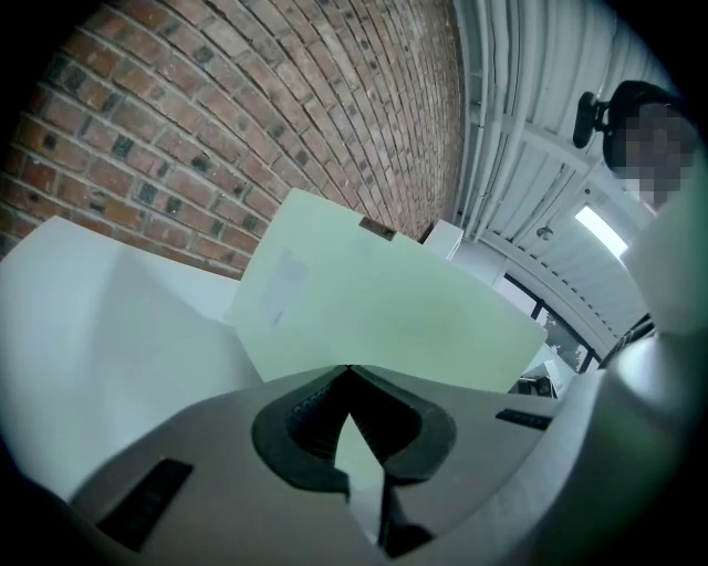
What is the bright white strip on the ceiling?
It is a ceiling light.
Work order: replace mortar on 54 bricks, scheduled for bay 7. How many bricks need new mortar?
The work order lists 54 bricks.
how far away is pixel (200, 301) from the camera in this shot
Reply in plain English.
It's roughly 27.5 centimeters from the lens.
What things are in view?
Brick wall, pale green panel, white surface, ceiling light, gripper, person
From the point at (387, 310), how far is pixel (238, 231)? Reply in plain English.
It comes to 45.9 centimeters.
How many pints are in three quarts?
Six pints
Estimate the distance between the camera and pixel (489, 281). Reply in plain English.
The depth is 223.3 centimeters.
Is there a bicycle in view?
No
